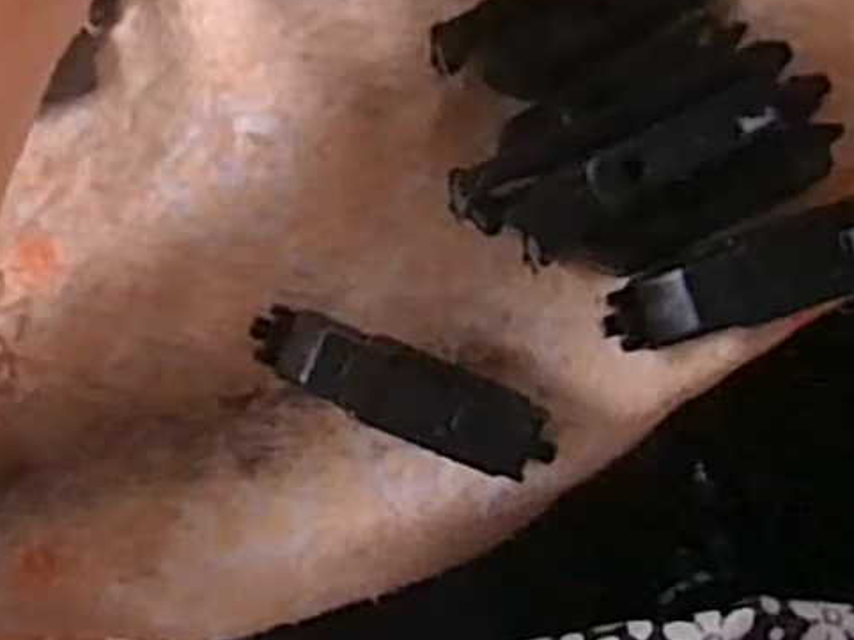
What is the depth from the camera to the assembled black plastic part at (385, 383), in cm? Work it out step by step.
Edges: (251, 331), (555, 454)
True size parallel to the image plane: about 8.3 cm
Size in the image = sqrt((555 - 251)^2 + (454 - 331)^2) = 328 px
Focal length: about 1170 px
Distance from the camera = focal length * true size / size in the image = 1170 * 8.3 / 328 = 29.6 cm
